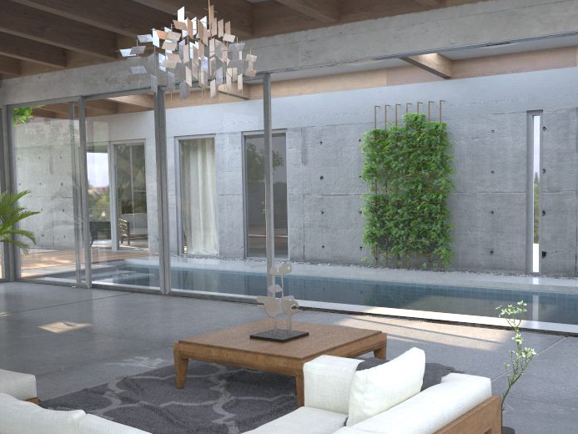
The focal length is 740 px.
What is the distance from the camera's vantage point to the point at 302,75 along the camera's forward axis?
44.0 feet

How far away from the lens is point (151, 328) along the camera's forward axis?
7.52 meters

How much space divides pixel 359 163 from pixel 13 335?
7096 mm

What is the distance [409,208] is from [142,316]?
17.7ft

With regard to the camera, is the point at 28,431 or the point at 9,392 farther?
the point at 9,392

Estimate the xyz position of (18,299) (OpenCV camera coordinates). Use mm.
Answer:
(-3528, 1079, 9822)

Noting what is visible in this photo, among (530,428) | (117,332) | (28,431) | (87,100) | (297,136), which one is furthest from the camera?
(297,136)

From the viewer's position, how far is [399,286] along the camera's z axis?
1067cm

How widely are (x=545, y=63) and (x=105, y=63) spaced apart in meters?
6.33

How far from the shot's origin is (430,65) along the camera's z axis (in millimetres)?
11231

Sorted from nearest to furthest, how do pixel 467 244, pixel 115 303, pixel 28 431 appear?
pixel 28 431 < pixel 115 303 < pixel 467 244

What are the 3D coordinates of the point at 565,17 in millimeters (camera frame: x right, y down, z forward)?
(2449, -1758, 6503)

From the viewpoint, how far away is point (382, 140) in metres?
12.4

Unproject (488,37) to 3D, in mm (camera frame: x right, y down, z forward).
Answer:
(1876, -1681, 6944)

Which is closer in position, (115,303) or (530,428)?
(530,428)

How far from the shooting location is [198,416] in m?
4.51

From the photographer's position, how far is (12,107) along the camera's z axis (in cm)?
1165

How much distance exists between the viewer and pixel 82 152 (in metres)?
10.7

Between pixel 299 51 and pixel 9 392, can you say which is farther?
pixel 299 51

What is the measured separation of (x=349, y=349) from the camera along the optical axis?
4.92m

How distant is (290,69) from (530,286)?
4.54 m

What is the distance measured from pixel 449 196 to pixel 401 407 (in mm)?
9273

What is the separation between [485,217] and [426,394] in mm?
8817
